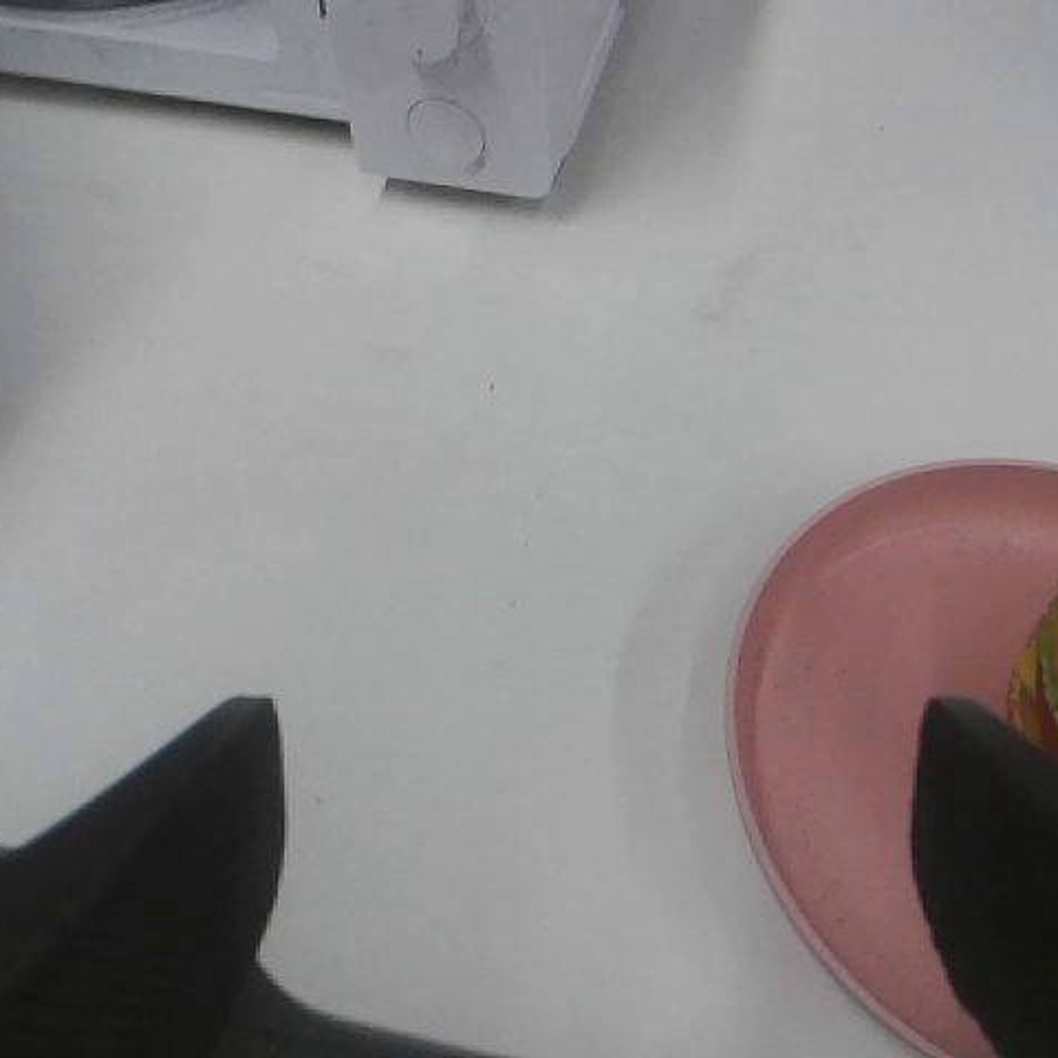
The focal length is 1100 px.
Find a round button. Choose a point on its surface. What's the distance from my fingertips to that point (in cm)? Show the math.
Where the fingertips would meet: at (604, 771), depth ≈ 12.0 cm
Round button: at (448, 133), depth ≈ 48.7 cm
Ahead = object depth - fingertip depth = 48.7 - 12.0 = 36.7 cm
Right of the fingertips ≈ -6.8 cm
Down from the fingertips ≈ -18.6 cm
Distance = √(ahead² + right² + down²) = √(36.7² + (-6.8)² + (-18.6)²) = 41.7 cm
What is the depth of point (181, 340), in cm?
46.8
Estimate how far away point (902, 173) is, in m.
0.534
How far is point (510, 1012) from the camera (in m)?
0.303
